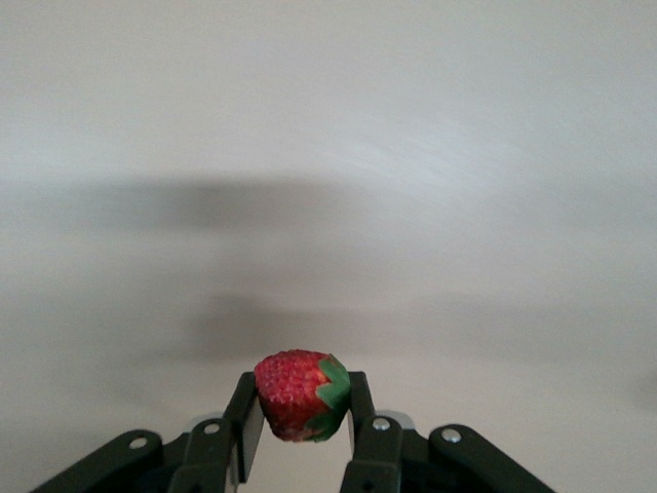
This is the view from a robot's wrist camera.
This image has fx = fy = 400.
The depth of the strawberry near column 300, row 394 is 13.5 cm.
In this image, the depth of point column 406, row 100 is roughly 22.7 cm.
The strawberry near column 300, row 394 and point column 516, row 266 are 17.3 cm apart.
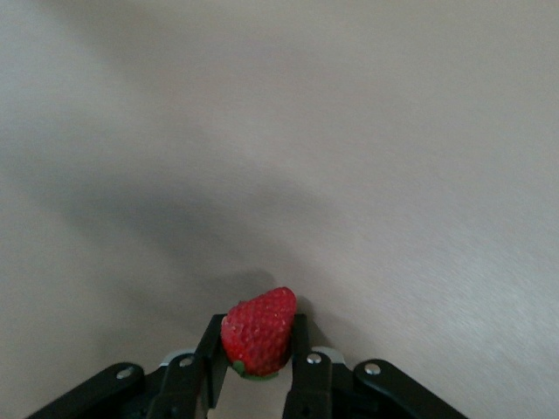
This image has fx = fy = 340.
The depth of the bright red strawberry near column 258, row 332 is 13.2 cm.
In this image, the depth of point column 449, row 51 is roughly 15.8 cm.
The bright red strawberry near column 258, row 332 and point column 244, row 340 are 0.6 cm apart.
